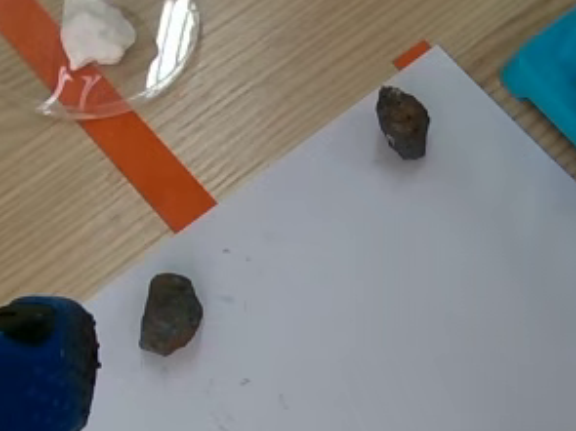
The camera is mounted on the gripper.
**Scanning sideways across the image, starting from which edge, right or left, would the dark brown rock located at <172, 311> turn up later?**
Right

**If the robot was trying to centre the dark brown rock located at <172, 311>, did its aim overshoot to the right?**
Yes

